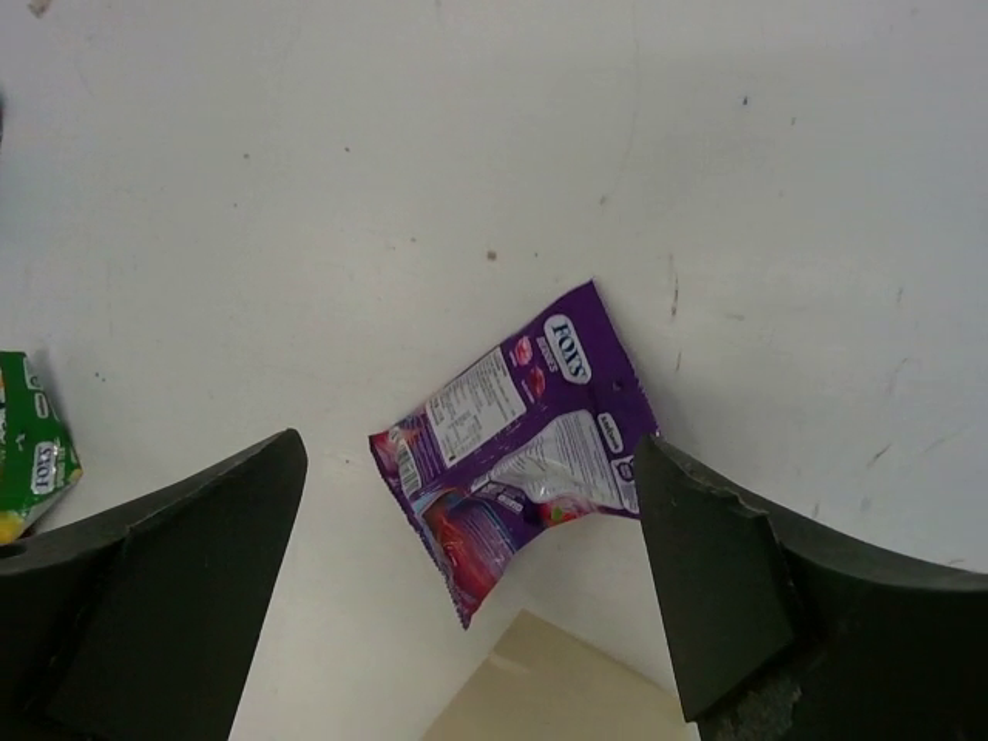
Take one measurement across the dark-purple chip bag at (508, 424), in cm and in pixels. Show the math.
Actual span ≈ 10.5 cm
Edge pixels: (471, 366), (570, 519)
Apparent span = √((570 - 471)² + (519 - 366)²) = 182 px
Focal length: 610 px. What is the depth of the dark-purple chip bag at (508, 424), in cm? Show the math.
Distance from the camera = focal length × actual span / apparent span = 610 × 10.5 / 182 = 35.2 cm
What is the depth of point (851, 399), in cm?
30.3
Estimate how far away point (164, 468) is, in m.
0.491
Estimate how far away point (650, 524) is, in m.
0.138
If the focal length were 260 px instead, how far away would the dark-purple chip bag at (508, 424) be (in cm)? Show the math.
Distance from the camera = focal length × actual span / apparent span = 260 × 10.5 / 182 = 15.0 cm
